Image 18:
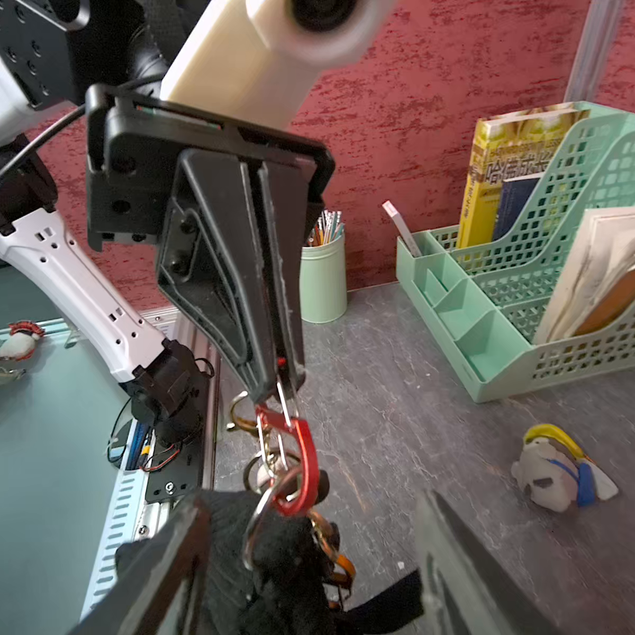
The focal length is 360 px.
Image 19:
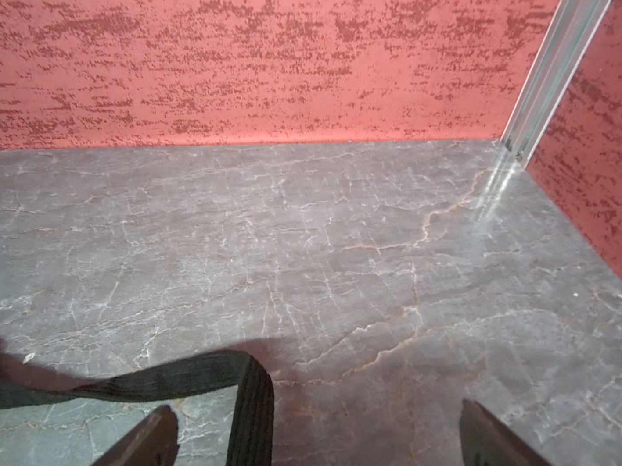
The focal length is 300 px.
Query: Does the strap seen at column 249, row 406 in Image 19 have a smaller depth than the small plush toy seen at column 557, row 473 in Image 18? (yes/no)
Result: yes
